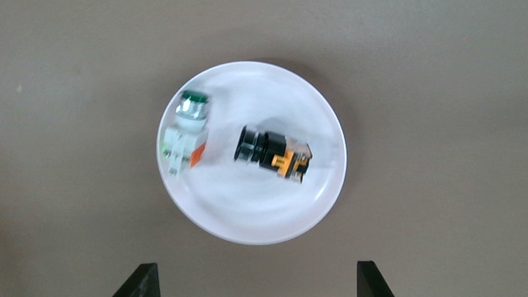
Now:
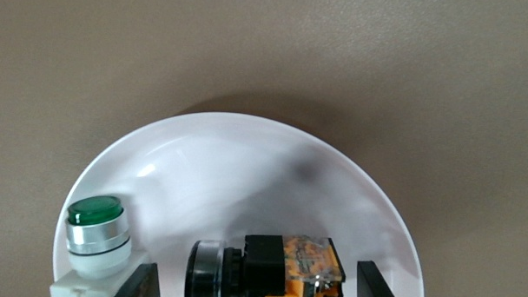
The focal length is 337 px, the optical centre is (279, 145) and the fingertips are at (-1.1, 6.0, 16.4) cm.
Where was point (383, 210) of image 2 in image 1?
[337, 136]
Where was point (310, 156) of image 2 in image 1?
[309, 98]
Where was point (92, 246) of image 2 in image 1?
[190, 114]
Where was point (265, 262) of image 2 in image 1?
[278, 140]
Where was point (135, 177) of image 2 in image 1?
[216, 87]
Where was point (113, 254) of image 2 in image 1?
[198, 121]
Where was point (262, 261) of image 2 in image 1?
[276, 140]
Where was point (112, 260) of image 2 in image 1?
[197, 124]
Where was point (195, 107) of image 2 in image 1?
[256, 58]
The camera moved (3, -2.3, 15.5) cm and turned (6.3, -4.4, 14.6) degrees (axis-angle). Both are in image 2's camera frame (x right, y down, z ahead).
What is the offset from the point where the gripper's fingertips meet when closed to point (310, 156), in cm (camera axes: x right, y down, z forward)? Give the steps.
Match in image 1: (309, 98)
Lens distortion: small
With the camera's turn undone = (309, 98) rotated by (-6.3, 4.4, -14.6) degrees = (326, 125)
Parallax in y = 125 - 156 = -31 px
Pixels from centre = 125 - 145 = -20 px
Depth = (focal length * move down - pixels from centre * move ahead) / parallax = (337 * (-2.3) - (-20) * 15.5) / (-31) = (-775.1 - (-310)) / (-31) = -465.1 / (-31) = 15.0 cm
Right of the camera = (x - centre x) * depth / focal length = (310 - 279) * 15.0 / 337 = 1.4 cm
Down from the camera = (y - centre y) * depth / focal length = (156 - 145) * 15.0 / 337 = 0.5 cm
Offset = (right, down, depth) - fingertips = (1.4, 0.5, 15.0) - (-1.1, 6.0, 16.4) = (2.5, -5.5, -1.4) cm
Is that point where the fingertips would close? no
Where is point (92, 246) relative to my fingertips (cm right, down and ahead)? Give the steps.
Match in image 1: (190, 114)
Lens distortion: small
With the camera's turn undone = (190, 114) rotated by (-6.3, 4.4, -14.6) degrees = (217, 171)
Parallax in x = 217 - 92 = 125 px
Pixels from centre = 217 - 279 = -62 px
Depth = (focal length * move right - pixels from centre * move ahead) / parallax = (337 * 3 - (-62) * 15.5) / 125 = (1011 - (-961)) / 125 = 1972 / 125 = 15.8 cm
Right of the camera = (x - centre x) * depth / focal length = (92 - 279) * 15.8 / 337 = -8.8 cm
Down from the camera = (y - centre y) * depth / focal length = (246 - 145) * 15.8 / 337 = 4.7 cm
Offset = (right, down, depth) - fingertips = (-8.8, 4.7, 15.8) - (-1.1, 6.0, 16.4) = (-7.7, -1.3, -0.6) cm
Is that point where the fingertips would close? no
